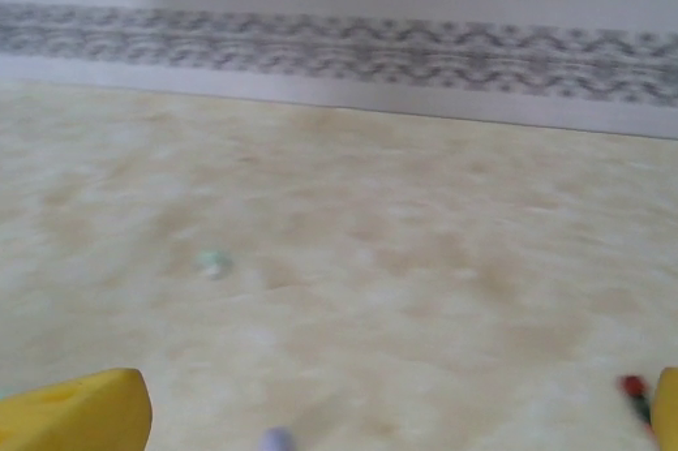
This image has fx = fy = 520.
Lining the jaws up with the lilac earbud requires a translation of 7 cm left and 17 cm down.
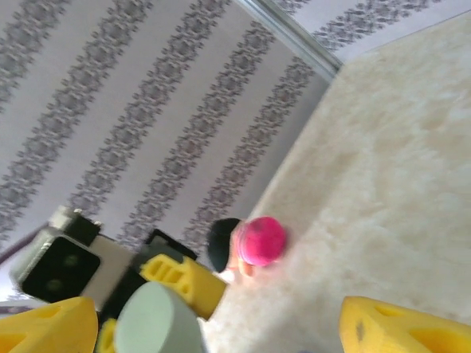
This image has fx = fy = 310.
Lining the jaws up with the case requires a translation of 3 cm left and 5 cm down.
